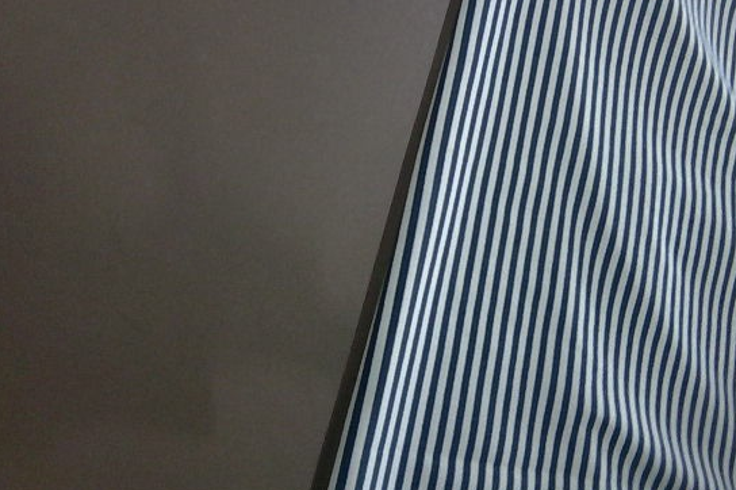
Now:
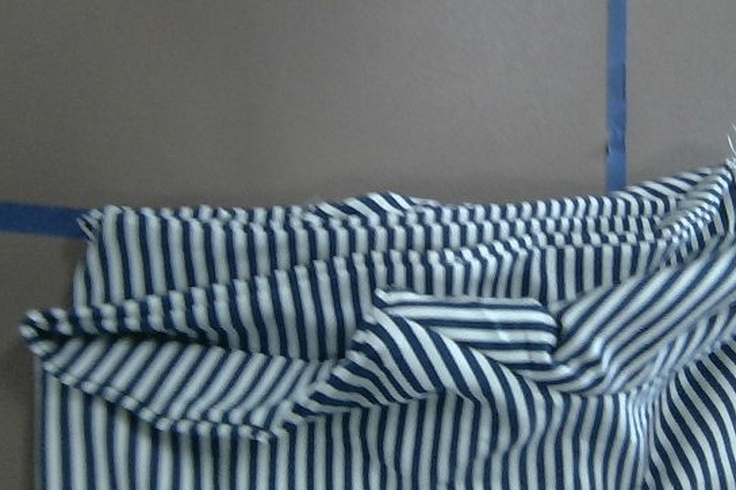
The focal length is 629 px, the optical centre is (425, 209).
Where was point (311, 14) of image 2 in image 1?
out of view
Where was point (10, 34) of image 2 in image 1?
out of view
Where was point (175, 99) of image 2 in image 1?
out of view
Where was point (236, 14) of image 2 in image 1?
out of view
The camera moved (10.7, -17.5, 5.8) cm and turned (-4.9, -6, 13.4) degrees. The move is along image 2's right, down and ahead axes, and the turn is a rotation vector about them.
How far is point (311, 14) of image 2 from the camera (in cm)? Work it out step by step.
Same point in image 1: out of view, so can't triangulate
Depth ≈ 23.6 cm
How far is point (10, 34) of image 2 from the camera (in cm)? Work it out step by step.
Same point in image 1: out of view, so can't triangulate
Depth ≈ 20.9 cm
